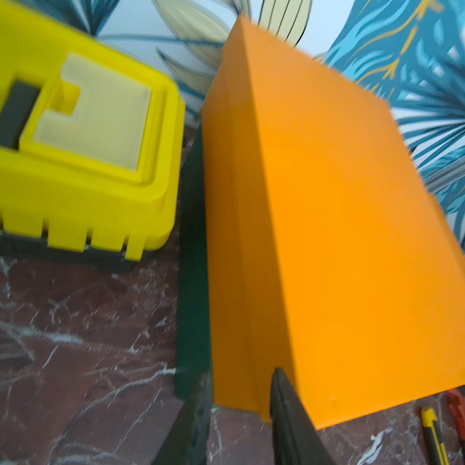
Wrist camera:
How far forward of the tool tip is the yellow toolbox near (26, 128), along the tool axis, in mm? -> Roughly 126 millimeters.
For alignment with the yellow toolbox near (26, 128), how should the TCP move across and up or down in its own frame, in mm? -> 147 millimeters to the left and 67 millimeters up.
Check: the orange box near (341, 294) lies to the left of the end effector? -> No.
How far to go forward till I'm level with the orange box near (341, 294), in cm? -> Roughly 8 centimeters.
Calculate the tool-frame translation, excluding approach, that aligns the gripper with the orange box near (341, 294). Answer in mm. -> 69 millimeters to the right and 29 millimeters down.
